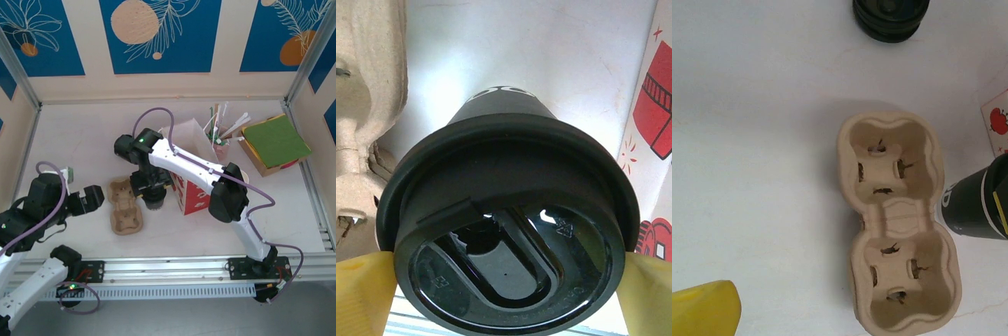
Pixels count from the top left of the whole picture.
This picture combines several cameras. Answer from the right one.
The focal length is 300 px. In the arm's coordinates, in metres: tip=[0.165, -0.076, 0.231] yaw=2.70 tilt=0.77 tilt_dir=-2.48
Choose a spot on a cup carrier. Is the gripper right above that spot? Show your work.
Cup carrier: at (895, 222)
Going straight down, the gripper lands at: (798, 267)
Gap right in the image ≈ 0.077 m
Gap up in the image ≈ 0.041 m
Image right, in the arm's axes = (cos(yaw), sin(yaw)) = (cos(2.70), sin(2.70)) = (-0.904, 0.427)
Image up, in the arm's axes = (-sin(yaw), cos(yaw)) = (-0.427, -0.904)
Move = gap right × image right + gap up × image up = 0.077 × (-0.904, 0.427) + 0.041 × (-0.427, -0.904) = (-0.087, -0.004) m
Target = tip + move = (0.165, -0.076) + (-0.087, -0.004) = (0.078, -0.080) m
Distance to move = √((-0.087)² + (-0.004)²) = 0.087 m
Lined up (within 0.02 m)? 0.087 ≥ 0.02, so no
